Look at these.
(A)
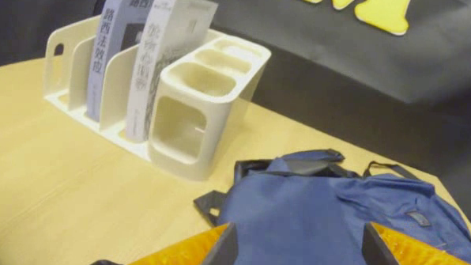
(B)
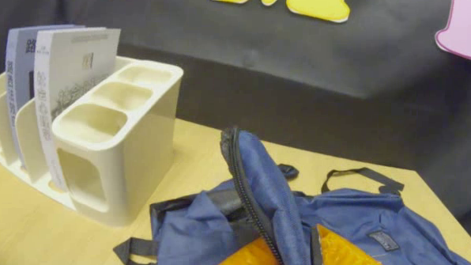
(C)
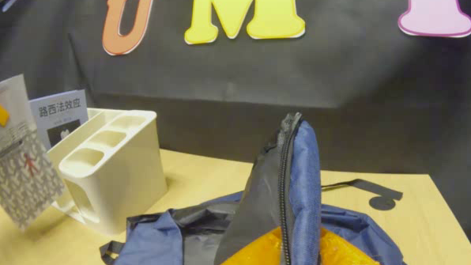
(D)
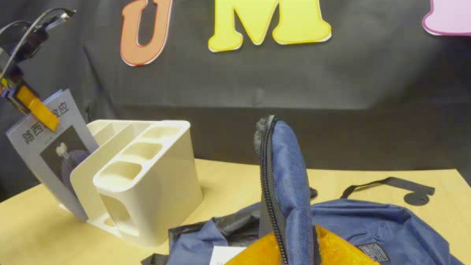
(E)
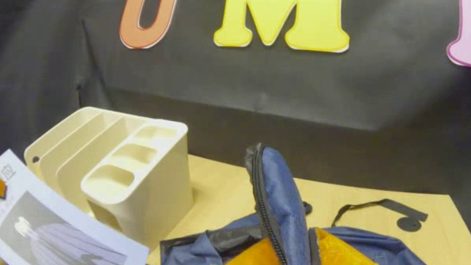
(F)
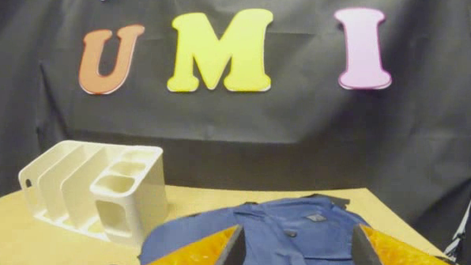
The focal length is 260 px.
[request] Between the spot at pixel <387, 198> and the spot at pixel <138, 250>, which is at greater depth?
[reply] The spot at pixel <387, 198>
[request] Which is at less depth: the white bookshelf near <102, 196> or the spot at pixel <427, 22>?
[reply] The white bookshelf near <102, 196>
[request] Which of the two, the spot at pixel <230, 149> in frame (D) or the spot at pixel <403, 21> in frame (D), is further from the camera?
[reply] The spot at pixel <230, 149> in frame (D)
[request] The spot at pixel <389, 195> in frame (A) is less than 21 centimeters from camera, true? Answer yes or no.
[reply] No
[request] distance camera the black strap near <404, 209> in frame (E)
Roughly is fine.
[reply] 46 centimeters
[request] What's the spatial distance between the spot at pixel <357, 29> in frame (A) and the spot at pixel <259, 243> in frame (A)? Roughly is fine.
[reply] 62 centimeters
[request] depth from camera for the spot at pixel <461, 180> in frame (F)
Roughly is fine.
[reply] 60 centimeters
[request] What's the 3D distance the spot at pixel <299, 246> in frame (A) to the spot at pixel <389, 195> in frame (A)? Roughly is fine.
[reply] 21 centimeters
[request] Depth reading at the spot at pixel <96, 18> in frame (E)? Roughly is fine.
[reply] 96 centimeters
